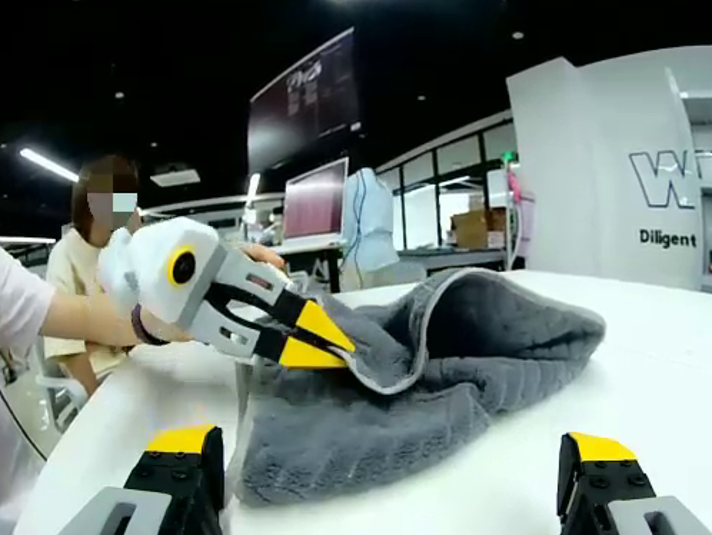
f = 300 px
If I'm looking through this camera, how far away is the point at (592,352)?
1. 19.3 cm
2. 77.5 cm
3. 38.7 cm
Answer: 1. 19.3 cm
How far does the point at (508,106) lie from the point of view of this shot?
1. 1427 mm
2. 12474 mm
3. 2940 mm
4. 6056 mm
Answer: 3. 2940 mm
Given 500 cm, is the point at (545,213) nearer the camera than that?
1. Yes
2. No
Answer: 1. Yes
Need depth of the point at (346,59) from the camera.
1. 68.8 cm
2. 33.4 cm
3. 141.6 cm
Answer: 1. 68.8 cm
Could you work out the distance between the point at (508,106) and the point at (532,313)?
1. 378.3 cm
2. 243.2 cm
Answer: 1. 378.3 cm
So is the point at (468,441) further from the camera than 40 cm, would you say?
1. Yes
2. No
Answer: 2. No
